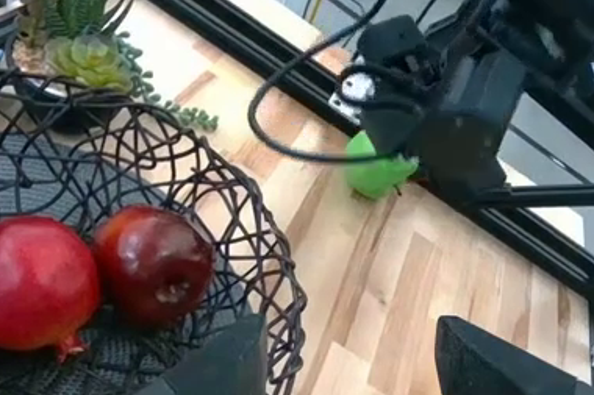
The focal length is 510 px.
In image pixels, stepping by dx = x of the red pomegranate-like fruit at column 27, row 281 minus x of the red apple moves you which way, right or left?
left
If every pixel's y were replaced by height minus y, which side would the red apple land on, left or right?
left
Turning the photo upside down by spinning it 180 degrees, on which side would the red pomegranate-like fruit at column 27, row 281 appear, right or left?
right
